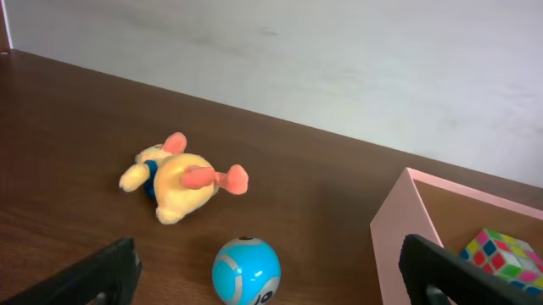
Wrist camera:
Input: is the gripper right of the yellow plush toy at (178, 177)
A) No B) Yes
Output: B
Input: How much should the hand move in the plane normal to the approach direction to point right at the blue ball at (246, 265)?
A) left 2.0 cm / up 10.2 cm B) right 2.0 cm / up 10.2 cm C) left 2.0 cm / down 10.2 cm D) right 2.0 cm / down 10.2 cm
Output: C
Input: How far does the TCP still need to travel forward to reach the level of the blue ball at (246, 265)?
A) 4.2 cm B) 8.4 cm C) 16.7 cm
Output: B
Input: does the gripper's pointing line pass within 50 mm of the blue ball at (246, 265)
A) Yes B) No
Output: B
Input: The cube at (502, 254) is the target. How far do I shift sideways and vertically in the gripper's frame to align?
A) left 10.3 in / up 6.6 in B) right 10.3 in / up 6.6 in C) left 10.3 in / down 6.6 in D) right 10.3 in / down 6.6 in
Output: D
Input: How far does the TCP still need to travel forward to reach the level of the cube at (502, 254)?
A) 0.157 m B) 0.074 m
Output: A
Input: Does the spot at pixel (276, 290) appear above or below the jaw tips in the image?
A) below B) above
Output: A
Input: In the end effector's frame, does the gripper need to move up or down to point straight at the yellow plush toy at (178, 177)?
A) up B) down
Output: B
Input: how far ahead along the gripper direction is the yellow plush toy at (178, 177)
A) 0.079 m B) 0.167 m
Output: B
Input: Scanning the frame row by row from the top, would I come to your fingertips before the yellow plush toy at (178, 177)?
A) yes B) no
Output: B
